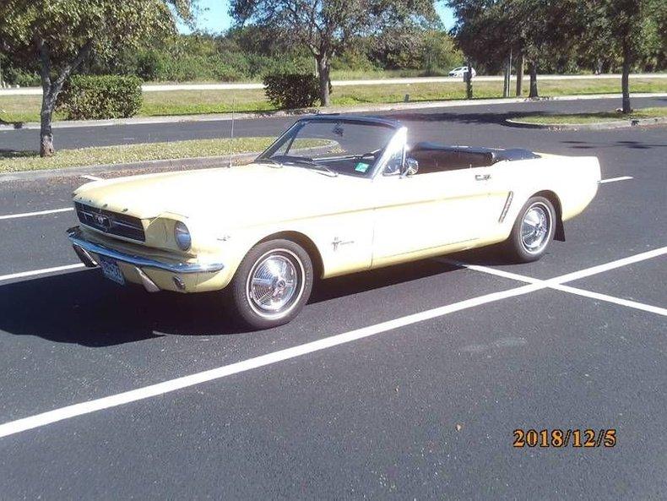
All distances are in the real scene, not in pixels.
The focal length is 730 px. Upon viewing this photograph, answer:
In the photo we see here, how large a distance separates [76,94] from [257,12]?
870 centimetres

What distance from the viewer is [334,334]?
5059 millimetres

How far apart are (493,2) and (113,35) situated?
88.0ft

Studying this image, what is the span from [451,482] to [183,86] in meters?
42.6

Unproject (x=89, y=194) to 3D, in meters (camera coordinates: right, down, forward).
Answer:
(-1.74, -0.40, 5.25)

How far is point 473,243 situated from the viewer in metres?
6.23

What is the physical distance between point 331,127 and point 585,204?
2.82m

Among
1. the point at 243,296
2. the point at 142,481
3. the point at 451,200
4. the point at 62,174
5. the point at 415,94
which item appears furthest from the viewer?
the point at 415,94

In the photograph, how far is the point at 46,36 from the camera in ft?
44.1

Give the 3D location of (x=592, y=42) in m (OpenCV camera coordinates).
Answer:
(8.02, -6.44, 22.70)

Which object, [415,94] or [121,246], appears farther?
[415,94]

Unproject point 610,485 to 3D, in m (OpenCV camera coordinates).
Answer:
(1.23, 1.04, 3.25)

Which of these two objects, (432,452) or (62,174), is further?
(62,174)

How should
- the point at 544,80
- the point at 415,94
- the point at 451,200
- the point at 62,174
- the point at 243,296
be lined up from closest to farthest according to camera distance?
the point at 243,296 < the point at 451,200 < the point at 62,174 < the point at 415,94 < the point at 544,80

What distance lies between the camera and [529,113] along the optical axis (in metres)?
27.6

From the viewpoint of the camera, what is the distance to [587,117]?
2409 centimetres

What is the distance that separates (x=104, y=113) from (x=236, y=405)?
2564cm

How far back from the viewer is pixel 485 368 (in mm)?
4473

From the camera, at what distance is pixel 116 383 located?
422 cm

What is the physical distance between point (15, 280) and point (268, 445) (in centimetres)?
378

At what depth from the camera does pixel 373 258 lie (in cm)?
548

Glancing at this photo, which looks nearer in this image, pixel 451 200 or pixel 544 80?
pixel 451 200

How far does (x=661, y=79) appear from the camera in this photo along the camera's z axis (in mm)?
55719
